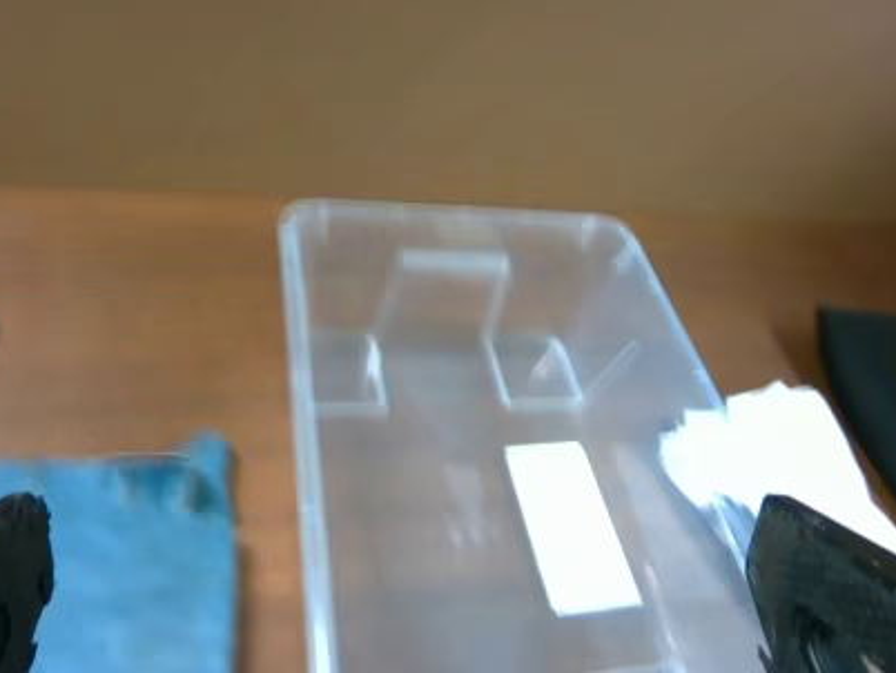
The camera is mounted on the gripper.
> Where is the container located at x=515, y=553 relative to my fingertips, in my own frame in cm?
Right: 7.7cm / down: 32.4cm / forward: 29.5cm
